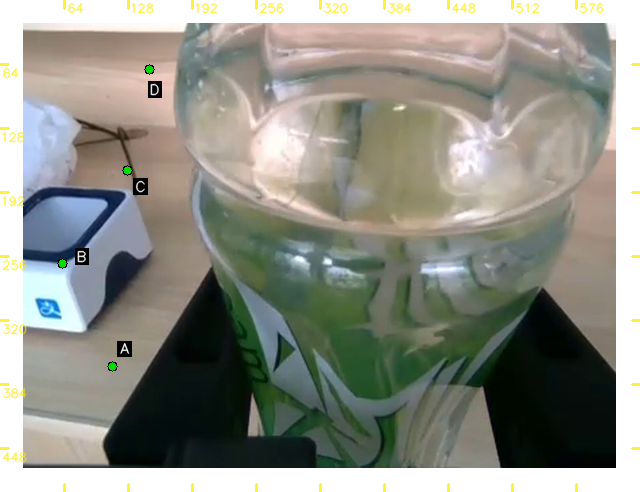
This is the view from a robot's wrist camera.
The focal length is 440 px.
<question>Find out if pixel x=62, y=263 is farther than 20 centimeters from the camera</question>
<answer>yes</answer>
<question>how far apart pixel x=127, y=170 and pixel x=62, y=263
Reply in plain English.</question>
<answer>~29.4 centimeters</answer>
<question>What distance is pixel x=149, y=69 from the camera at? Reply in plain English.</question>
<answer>Around 68.8 centimeters.</answer>
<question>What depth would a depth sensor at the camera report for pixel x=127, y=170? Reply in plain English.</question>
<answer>Around 59.1 centimeters.</answer>
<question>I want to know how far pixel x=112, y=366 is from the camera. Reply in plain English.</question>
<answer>About 32.9 centimeters.</answer>
